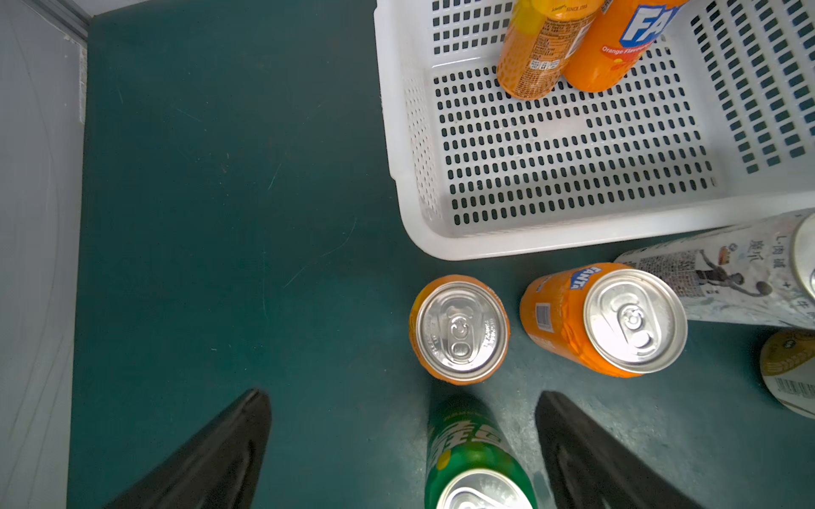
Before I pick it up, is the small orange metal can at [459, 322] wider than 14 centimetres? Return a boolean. False
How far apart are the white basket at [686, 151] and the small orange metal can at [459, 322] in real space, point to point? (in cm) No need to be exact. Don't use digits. Twenty-nine centimetres
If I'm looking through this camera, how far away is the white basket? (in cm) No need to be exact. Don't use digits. Twenty-eight centimetres
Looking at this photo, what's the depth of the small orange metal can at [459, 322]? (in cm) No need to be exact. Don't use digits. Seventeen centimetres
